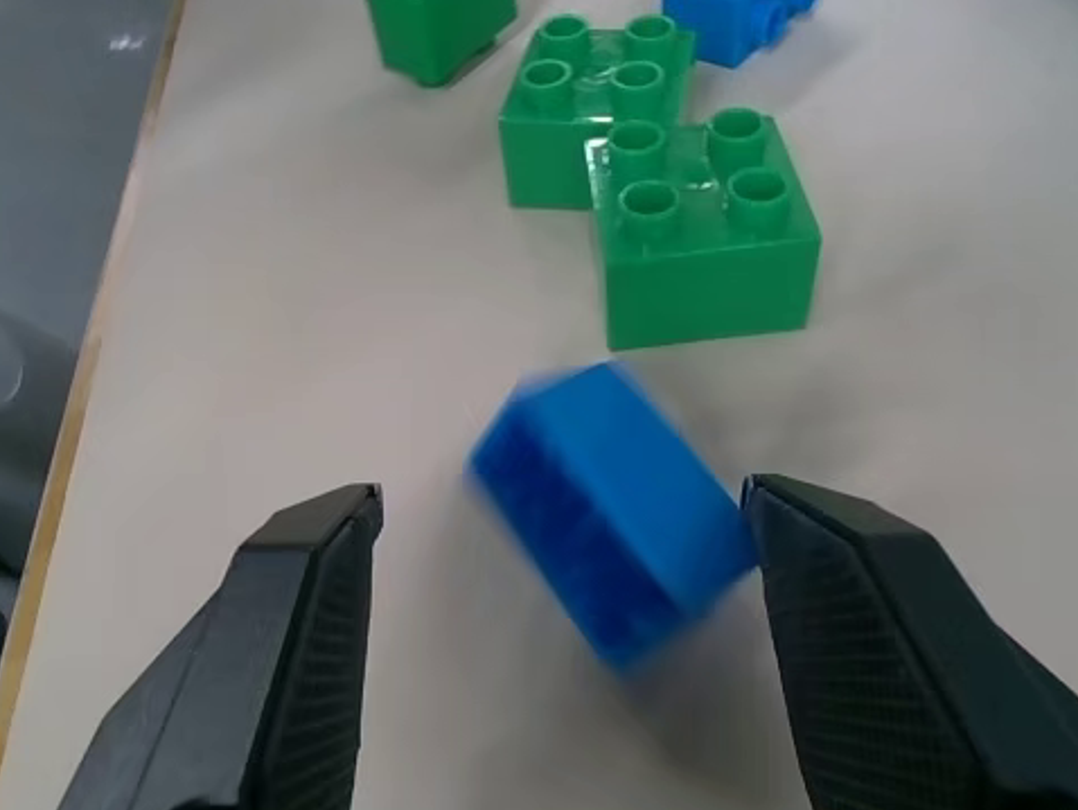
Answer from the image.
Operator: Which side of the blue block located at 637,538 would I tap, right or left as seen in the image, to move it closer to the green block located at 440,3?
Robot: Right.
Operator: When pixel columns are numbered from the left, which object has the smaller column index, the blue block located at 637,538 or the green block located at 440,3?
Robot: The green block.
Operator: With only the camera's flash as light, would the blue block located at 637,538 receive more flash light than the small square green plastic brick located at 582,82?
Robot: Yes.
